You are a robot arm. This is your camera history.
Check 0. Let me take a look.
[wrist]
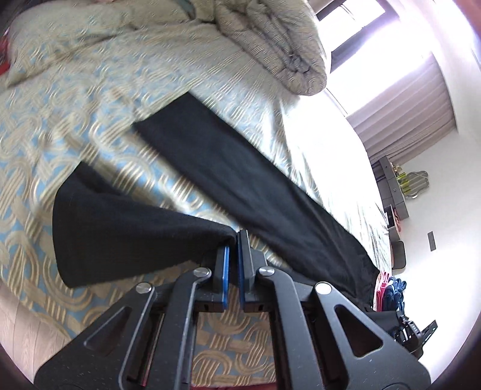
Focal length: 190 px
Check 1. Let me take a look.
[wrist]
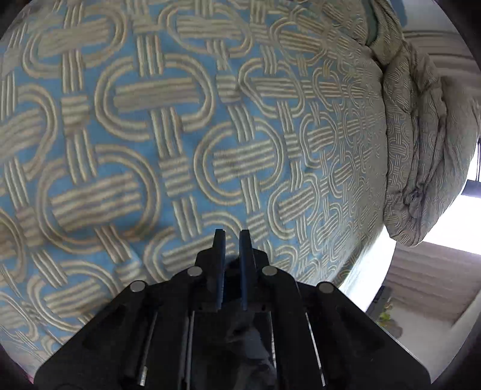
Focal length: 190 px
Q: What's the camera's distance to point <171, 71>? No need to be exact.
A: 108 millimetres
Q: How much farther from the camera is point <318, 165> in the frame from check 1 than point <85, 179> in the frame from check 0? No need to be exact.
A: 52 millimetres
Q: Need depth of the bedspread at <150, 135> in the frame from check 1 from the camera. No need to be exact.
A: 110 millimetres
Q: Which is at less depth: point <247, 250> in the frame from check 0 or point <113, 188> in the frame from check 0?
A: point <247, 250> in the frame from check 0
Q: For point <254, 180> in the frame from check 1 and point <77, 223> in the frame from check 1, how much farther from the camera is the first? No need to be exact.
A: 72 millimetres
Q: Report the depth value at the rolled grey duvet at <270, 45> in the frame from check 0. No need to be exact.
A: 625 millimetres
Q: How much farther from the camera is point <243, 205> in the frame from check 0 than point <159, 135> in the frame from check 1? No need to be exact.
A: 162 millimetres
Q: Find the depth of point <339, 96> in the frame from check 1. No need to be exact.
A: 221 millimetres
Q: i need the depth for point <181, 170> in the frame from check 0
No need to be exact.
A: 241 millimetres
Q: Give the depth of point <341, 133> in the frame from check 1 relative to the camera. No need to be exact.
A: 233 millimetres
